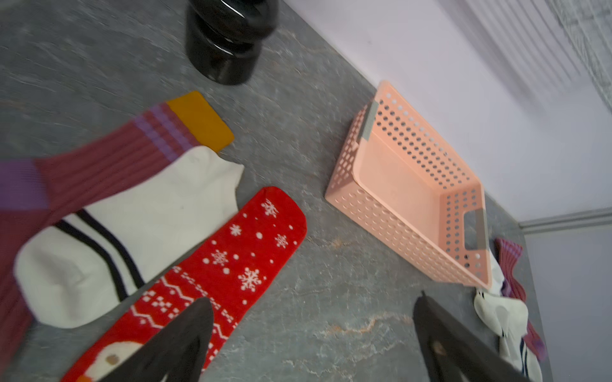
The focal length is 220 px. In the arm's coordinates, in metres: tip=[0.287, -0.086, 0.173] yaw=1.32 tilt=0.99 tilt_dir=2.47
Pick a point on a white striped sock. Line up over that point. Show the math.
White striped sock: at (132, 231)
Where the gripper would land: (227, 295)
Error right in the picture ≈ -0.091 m
Error up in the picture ≈ 0.052 m
Picture right, in the arm's axes = (cos(yaw), sin(yaw)) = (cos(1.32), sin(1.32)) = (0.248, 0.969)
Picture up, in the arm's axes = (-sin(yaw), cos(yaw)) = (-0.969, 0.248)
Move = error right · picture right + error up · picture up = -0.091 · (0.248, 0.969) + 0.052 · (-0.969, 0.248) = (-0.073, -0.075) m
Goal = tip + move = (0.287, -0.086) + (-0.073, -0.075) = (0.214, -0.161) m
Length of the move = √((-0.073)² + (-0.075)²) = 0.105 m
Lined up before moving (within 0.02 m)? 0.105 ≥ 0.02, so no
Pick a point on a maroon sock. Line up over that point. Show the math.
Maroon sock: at (99, 155)
Where the gripper would land: (227, 295)
Error right in the picture ≈ -0.129 m
Error up in the picture ≈ 0.112 m
Picture right, in the arm's axes = (cos(yaw), sin(yaw)) = (cos(1.32), sin(1.32)) = (0.248, 0.969)
Picture up, in the arm's axes = (-sin(yaw), cos(yaw)) = (-0.969, 0.248)
Move = error right · picture right + error up · picture up = -0.129 · (0.248, 0.969) + 0.112 · (-0.969, 0.248) = (-0.141, -0.097) m
Goal = tip + move = (0.287, -0.086) + (-0.141, -0.097) = (0.146, -0.183) m
Length of the move = √((-0.141)² + (-0.097)²) = 0.171 m
Lined up before moving (within 0.02 m)? 0.171 ≥ 0.02, so no
